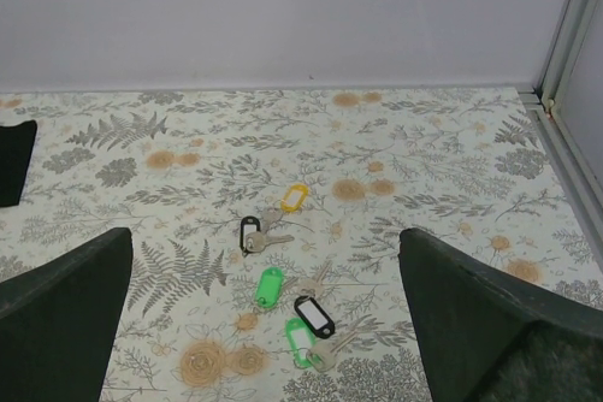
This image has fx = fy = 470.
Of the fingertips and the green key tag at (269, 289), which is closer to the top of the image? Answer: the fingertips
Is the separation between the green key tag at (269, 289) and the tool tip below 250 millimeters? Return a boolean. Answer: false
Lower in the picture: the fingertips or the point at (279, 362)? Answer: the point at (279, 362)
